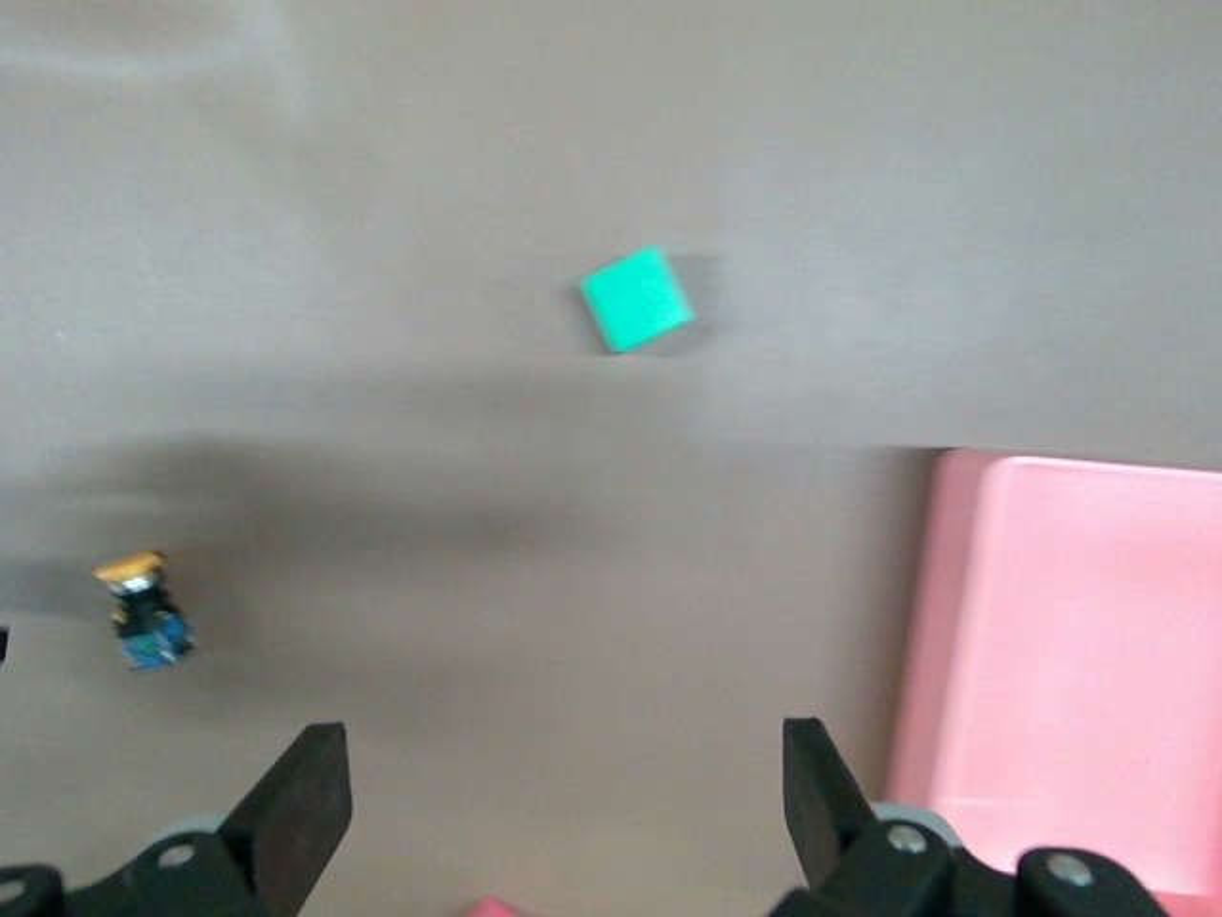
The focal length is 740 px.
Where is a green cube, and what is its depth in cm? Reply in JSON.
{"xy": [636, 302], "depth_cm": 43.6}
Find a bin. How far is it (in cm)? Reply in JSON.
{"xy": [1068, 652], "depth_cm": 50.1}
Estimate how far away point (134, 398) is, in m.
0.529
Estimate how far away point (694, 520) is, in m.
0.509
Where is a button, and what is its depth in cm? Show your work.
Pixel: (144, 612)
Edges: (124, 558), (166, 665)
Apparent size = √((166 − 124)² + (665 − 558)²) = 115 px
Actual size ≈ 8.2 cm
Depth = focal length × actual size / apparent size = 740 × 8.2 / 115 = 52.8 cm
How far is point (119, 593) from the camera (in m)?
0.512
